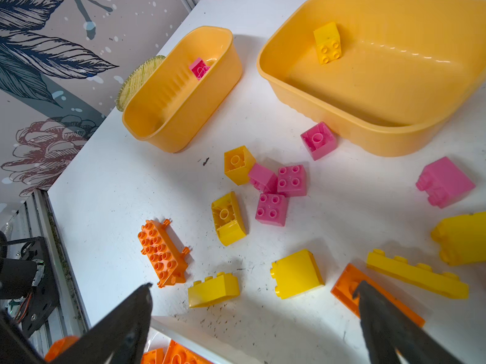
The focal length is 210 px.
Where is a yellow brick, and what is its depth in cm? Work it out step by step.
Position in the image: (210, 292)
Opposite edges: (188, 298), (237, 281)
Size in pixels = sqrt((237 - 188)^2 + (298 - 281)^2) = 52 px
True size ≈ 5.6 cm
Distance from the camera = focal length * true size / size in pixels = 210 * 5.6 / 52 = 22.6 cm
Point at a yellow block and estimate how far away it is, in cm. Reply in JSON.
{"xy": [477, 237], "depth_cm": 15.4}
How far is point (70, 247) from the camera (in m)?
0.416
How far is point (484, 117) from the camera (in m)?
0.210
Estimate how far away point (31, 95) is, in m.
0.531
